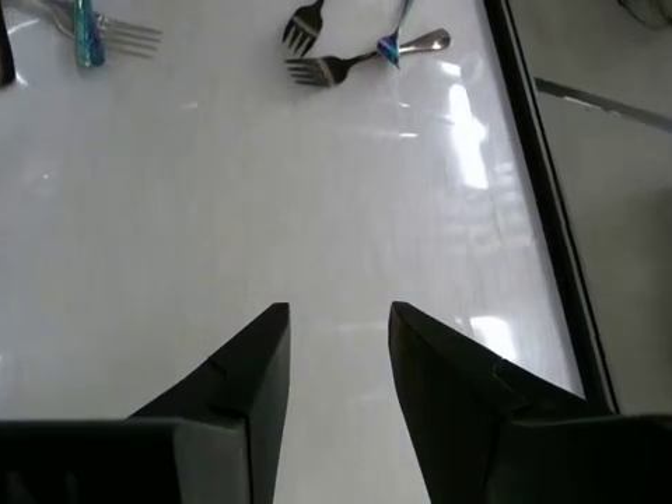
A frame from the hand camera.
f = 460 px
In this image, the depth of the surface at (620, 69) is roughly 252.7 cm.
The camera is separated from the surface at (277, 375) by 7.8 cm.
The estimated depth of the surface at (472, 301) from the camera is 37.6 cm.
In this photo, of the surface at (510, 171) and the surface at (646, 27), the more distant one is the surface at (646, 27).
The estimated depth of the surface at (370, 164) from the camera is 35.9 cm.
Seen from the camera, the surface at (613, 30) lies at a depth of 261.2 cm.
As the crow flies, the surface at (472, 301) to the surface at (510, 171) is 14.7 cm.
